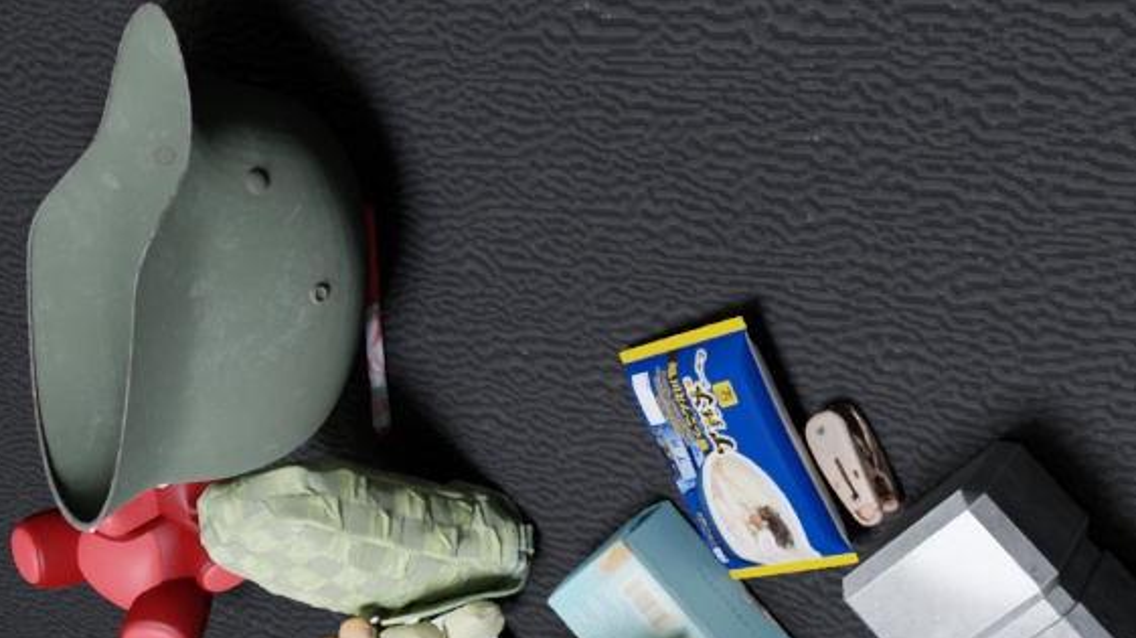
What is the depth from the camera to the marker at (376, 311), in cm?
104.8
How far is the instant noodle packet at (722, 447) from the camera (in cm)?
92.4
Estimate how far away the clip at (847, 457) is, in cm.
88.8
